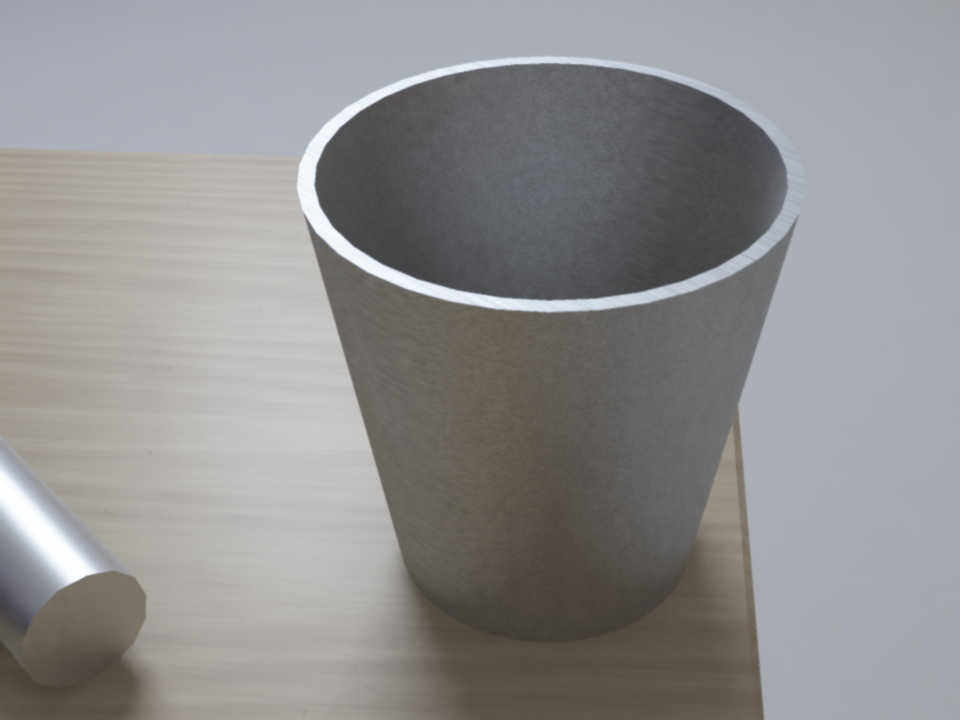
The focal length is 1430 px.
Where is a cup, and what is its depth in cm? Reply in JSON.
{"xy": [540, 402], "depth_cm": 23.9}
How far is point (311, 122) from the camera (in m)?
2.390
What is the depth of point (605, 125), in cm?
29.8
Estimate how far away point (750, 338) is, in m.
0.254
